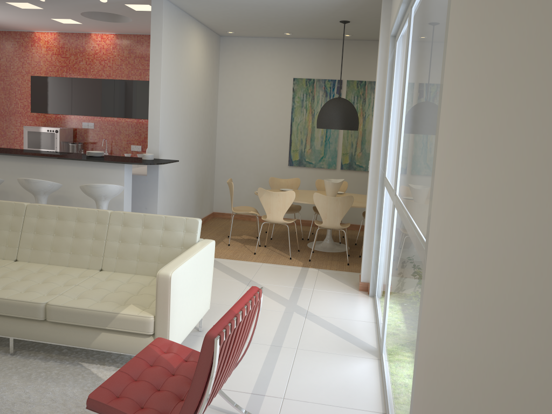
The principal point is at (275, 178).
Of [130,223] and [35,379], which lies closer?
[35,379]

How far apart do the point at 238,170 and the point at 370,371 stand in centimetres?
541

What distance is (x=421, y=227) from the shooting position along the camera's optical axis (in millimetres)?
2152

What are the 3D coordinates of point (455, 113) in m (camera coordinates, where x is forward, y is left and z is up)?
(1.26, -0.47, 0.17)

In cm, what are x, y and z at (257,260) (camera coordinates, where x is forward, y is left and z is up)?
(607, 24, -104)

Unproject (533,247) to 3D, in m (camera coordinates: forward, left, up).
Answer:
(0.66, -0.35, -0.09)

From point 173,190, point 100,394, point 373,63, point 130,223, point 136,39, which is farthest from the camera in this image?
point 136,39

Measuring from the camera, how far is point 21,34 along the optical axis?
8.89 metres

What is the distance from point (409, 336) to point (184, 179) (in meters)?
5.22

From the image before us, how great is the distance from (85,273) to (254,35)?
5.41 meters

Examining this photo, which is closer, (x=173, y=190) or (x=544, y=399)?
(x=544, y=399)

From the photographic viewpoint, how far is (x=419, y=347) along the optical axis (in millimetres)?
1545

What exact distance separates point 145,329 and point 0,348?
1.22 m

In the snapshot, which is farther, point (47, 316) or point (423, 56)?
point (47, 316)

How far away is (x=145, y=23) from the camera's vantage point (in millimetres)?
7579

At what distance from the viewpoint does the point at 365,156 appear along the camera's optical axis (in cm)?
805

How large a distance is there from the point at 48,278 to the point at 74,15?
4963 millimetres

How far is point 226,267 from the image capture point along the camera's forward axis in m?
5.71

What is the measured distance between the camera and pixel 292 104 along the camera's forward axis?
8164 mm

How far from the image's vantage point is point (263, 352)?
363 centimetres

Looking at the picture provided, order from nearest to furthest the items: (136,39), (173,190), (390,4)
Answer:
(390,4) → (173,190) → (136,39)

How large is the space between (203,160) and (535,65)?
731 cm

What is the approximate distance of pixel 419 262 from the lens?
214 cm
